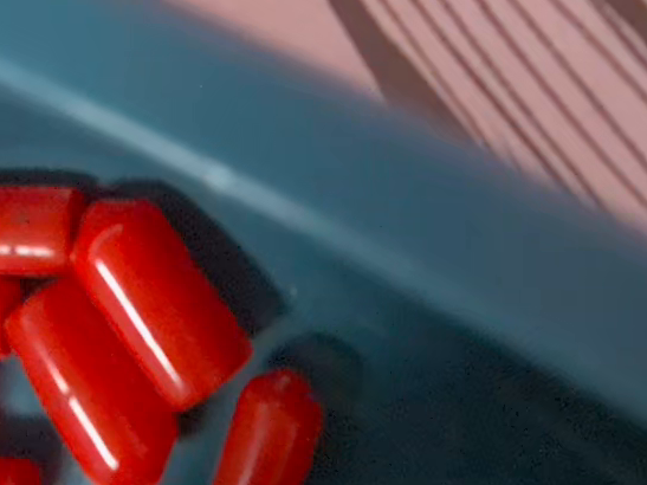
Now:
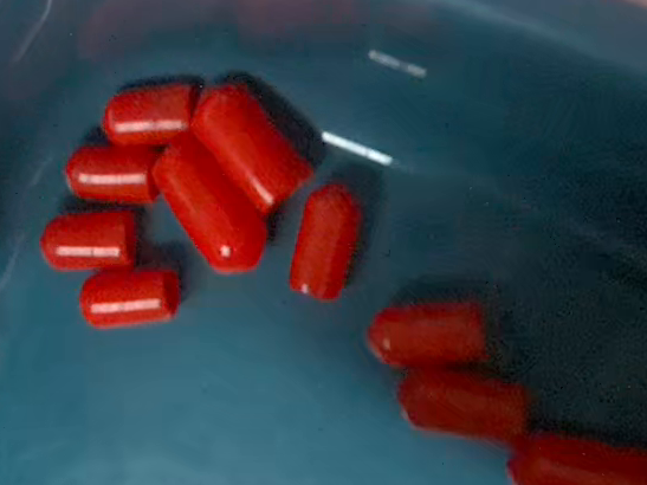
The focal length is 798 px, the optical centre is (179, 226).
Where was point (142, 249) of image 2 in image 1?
out of view
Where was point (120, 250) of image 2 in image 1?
out of view
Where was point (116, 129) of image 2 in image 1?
out of view
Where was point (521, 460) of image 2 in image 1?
out of view
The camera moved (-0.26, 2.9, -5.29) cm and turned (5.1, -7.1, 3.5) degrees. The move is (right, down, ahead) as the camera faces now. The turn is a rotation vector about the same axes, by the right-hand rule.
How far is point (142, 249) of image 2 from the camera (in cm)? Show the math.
Same point in image 1: out of view, so can't triangulate
Depth by eye ≈ 15.3 cm
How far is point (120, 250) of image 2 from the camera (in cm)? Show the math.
Same point in image 1: out of view, so can't triangulate
Depth by eye ≈ 14.9 cm
